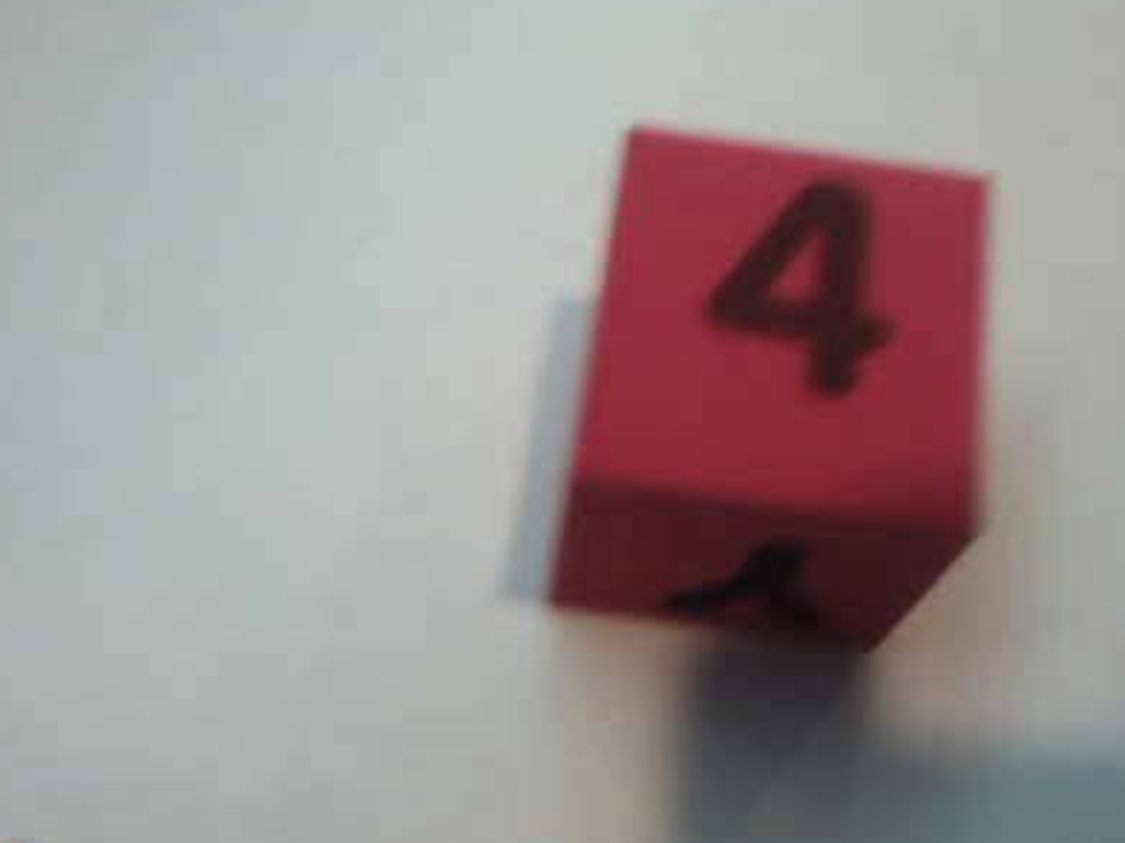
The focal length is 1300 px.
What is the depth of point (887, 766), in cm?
19.0
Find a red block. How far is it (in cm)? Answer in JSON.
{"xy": [781, 427], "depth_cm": 15.7}
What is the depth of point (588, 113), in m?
0.237
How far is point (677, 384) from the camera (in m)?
0.157
